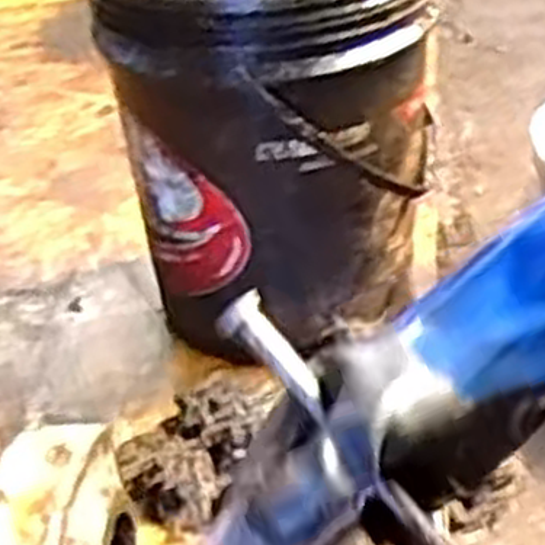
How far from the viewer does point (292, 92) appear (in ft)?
3.015

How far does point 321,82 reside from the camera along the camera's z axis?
0.925 meters

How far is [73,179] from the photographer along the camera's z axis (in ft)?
4.905

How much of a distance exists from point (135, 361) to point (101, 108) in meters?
0.640

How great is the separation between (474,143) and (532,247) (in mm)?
1055

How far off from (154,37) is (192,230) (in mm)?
195

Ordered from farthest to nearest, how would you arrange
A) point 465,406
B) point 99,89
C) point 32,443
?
1. point 99,89
2. point 32,443
3. point 465,406

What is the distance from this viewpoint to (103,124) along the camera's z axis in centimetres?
161.6

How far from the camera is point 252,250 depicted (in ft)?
3.315

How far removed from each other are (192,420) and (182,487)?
0.212 ft

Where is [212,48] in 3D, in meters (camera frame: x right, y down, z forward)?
(-0.048, -0.180, 0.895)

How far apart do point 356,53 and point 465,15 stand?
1040mm

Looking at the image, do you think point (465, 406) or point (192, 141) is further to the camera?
point (192, 141)

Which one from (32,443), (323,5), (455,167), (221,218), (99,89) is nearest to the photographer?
(32,443)

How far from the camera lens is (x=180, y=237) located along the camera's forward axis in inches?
41.53

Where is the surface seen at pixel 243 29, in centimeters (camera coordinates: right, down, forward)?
(-2.3, -19.3, 88.4)

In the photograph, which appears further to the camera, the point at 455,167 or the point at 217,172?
the point at 455,167

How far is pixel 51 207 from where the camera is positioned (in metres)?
1.429

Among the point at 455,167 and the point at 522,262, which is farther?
the point at 455,167

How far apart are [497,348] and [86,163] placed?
114.8 cm

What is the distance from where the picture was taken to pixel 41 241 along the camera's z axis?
1338 millimetres

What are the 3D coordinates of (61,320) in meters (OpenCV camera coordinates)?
(-0.222, 0.050, 1.200)

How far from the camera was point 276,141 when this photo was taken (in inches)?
37.29
